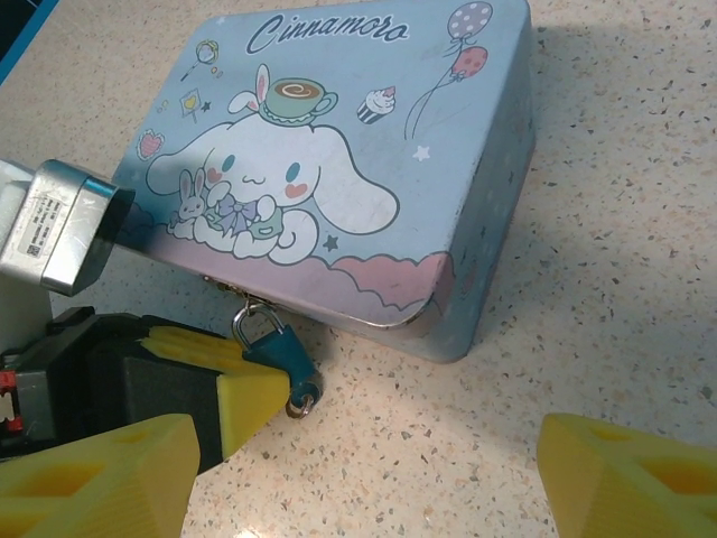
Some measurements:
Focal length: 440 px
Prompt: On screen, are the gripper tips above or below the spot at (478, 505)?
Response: The gripper tips appear above the spot at (478, 505) in the shot.

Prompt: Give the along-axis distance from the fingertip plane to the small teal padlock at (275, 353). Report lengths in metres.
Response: The small teal padlock at (275, 353): 0.090 metres.

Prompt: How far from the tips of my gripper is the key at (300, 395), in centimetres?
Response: It's 11.4 centimetres.

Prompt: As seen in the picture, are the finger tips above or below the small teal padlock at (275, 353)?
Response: The finger tips appear below the small teal padlock at (275, 353) in the picture.

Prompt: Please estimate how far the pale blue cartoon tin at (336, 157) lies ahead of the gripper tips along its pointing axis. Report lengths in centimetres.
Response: Approximately 9.0 centimetres.

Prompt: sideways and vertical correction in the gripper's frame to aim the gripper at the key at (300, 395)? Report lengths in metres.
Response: The sideways and vertical offset from the gripper's axis to the key at (300, 395) is 0.029 metres to the left and 0.067 metres down.

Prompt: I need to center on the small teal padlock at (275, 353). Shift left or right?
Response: The answer is left.

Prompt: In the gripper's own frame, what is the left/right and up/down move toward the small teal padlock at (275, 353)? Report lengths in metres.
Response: To center the small teal padlock at (275, 353) on the tool axis, the gripper moves 0.039 metres to the left and 0.045 metres down.

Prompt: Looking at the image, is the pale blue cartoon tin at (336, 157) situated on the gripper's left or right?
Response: Left, as far as I can tell.

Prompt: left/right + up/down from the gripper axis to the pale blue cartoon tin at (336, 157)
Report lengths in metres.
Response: It's 0.010 metres to the left and 0.040 metres up.

